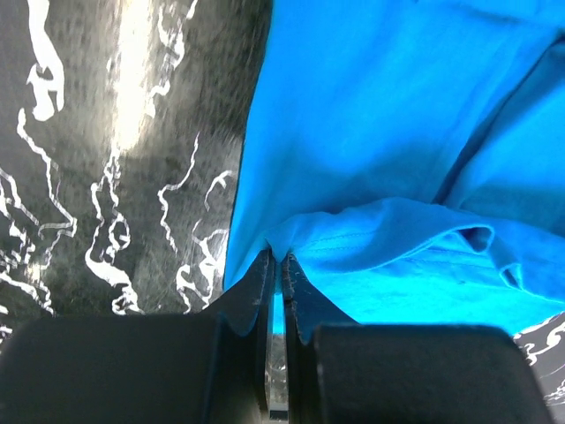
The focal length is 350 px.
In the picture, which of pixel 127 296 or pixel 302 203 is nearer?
pixel 302 203

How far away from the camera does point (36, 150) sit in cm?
16.2

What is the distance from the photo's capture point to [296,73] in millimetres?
142

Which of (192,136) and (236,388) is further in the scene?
(192,136)

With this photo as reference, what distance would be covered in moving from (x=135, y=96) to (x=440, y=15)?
129mm

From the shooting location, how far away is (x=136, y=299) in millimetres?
238

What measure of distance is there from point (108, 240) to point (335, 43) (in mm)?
163

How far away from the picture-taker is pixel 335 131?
0.16m

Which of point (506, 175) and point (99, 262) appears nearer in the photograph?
point (506, 175)

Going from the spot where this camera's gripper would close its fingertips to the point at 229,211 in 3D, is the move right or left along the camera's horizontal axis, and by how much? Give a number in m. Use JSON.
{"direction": "left", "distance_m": 0.029}

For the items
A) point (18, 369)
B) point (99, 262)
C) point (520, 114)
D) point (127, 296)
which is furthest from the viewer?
point (127, 296)

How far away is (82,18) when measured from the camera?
129mm

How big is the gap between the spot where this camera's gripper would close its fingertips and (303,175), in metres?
0.04

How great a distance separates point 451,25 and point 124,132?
0.15 meters

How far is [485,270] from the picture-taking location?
0.591ft

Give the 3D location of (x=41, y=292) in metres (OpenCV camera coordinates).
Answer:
(-0.161, 0.052, 0.226)

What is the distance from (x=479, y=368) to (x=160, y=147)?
0.16 metres

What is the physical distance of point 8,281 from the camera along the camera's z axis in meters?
0.22

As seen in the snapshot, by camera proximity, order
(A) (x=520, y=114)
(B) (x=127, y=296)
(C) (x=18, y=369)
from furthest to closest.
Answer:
(B) (x=127, y=296), (A) (x=520, y=114), (C) (x=18, y=369)

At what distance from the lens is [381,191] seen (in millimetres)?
175

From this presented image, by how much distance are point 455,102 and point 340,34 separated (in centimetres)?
6.2

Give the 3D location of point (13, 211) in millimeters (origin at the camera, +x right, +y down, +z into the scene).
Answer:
(-145, -2, 183)

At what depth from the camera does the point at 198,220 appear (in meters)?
0.20

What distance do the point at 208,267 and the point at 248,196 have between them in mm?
71

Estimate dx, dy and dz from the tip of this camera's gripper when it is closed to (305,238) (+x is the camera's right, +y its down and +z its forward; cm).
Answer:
(1.2, -0.8, 1.9)

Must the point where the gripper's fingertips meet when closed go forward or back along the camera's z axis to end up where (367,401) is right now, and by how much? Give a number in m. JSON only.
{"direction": "back", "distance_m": 0.115}

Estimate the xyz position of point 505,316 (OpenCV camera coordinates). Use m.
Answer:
(0.138, 0.063, 0.212)
